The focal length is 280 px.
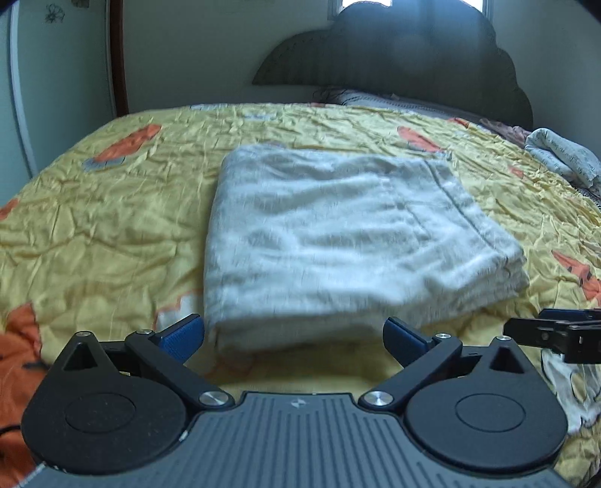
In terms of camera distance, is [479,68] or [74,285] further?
[479,68]

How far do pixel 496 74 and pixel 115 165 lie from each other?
2130 mm

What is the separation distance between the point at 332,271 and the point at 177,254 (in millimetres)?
125

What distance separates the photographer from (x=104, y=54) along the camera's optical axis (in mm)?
896

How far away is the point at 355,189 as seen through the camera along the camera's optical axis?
0.264 meters

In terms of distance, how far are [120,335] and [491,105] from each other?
85.64 inches

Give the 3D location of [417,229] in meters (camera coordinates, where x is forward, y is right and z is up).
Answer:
(0.218, 0.101, 0.018)

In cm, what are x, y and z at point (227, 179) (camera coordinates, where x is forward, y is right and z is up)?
(25.1, -6.5, 6.8)

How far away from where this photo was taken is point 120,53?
3.181ft

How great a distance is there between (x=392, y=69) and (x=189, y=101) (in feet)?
3.685

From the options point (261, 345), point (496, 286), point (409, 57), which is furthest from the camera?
point (409, 57)

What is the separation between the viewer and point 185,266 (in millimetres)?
202

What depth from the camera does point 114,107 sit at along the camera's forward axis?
45.07 inches

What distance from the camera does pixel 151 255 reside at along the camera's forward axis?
20.9 centimetres

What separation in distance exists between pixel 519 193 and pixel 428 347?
45.4 centimetres

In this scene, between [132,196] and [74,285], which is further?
[132,196]

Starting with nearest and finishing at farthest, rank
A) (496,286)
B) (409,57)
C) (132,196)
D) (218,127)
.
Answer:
(496,286)
(132,196)
(218,127)
(409,57)

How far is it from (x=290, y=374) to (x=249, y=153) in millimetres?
226

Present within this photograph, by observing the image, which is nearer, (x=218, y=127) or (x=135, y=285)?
(x=135, y=285)

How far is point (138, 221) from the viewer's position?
23.7 centimetres

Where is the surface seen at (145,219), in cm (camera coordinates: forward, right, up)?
(24.2, -14.6, 3.2)

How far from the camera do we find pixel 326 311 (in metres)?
0.142

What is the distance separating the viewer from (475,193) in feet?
1.148
